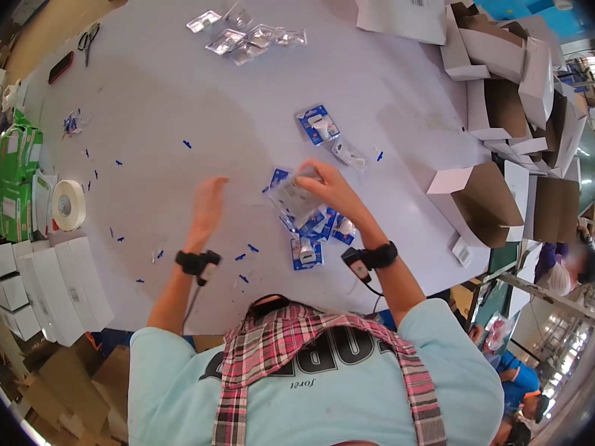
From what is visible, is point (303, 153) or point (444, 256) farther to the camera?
point (444, 256)

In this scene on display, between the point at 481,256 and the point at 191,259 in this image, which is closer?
the point at 191,259

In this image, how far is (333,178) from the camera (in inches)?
14.36

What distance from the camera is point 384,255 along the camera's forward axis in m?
0.36

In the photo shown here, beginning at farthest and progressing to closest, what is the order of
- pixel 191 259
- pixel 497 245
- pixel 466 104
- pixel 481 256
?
pixel 481 256 > pixel 466 104 > pixel 497 245 > pixel 191 259

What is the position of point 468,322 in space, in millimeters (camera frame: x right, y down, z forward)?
(802, 481, 783)

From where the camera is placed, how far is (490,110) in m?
0.45

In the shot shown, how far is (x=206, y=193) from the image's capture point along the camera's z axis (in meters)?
0.41

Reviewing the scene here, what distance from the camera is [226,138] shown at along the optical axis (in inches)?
20.07

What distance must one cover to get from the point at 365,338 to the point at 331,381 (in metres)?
0.06

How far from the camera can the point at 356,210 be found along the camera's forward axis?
370 mm

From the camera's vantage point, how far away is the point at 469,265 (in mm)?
652

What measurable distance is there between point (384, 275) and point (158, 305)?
0.40 m

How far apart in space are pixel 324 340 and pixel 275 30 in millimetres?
689

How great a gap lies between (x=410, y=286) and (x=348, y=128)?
39.9cm

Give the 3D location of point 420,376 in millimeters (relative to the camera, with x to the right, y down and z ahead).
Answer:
(121, 154, 165)

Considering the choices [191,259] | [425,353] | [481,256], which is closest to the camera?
[425,353]

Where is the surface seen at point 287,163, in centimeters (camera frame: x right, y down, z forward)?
(-2.3, -14.1, 53.3)

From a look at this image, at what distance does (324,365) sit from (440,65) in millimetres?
885

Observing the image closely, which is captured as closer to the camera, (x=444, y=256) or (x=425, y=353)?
(x=425, y=353)

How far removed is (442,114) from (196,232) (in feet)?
2.50

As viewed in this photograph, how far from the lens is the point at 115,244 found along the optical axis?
513mm

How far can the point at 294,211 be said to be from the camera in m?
0.42
